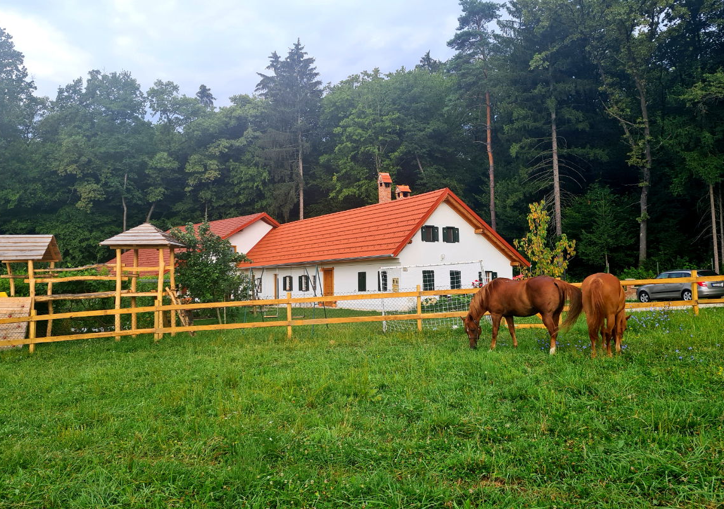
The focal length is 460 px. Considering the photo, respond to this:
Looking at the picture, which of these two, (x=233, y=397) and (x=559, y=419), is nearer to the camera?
(x=559, y=419)

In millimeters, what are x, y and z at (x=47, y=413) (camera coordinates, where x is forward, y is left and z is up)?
(5600, 3908, -1970)

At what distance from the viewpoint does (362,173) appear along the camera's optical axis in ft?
132

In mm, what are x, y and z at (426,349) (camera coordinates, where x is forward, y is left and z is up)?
(8926, -1240, -1818)

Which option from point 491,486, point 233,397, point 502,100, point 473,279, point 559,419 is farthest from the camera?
point 502,100

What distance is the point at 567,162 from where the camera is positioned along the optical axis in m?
35.4

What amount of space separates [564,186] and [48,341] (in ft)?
114

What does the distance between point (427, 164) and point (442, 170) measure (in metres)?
1.93

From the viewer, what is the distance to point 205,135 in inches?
1790

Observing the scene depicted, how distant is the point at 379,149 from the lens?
1599 inches

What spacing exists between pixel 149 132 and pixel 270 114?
13.2 meters

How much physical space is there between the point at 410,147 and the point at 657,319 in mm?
31592

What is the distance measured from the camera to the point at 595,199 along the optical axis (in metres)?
31.1

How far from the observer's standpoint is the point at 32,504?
353 cm

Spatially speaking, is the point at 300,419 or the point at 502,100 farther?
the point at 502,100

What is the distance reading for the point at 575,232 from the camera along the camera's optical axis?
1251 inches

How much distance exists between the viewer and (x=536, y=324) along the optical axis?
37.4 ft

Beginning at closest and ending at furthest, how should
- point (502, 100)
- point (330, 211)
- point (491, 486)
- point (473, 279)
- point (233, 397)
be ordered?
point (491, 486) < point (233, 397) < point (473, 279) < point (502, 100) < point (330, 211)

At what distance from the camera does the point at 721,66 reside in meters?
26.3

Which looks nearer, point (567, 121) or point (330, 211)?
point (567, 121)

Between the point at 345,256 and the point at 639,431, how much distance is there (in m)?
18.4

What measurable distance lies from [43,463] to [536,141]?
118 ft

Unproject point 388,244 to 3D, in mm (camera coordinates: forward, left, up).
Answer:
(20963, -1173, 447)
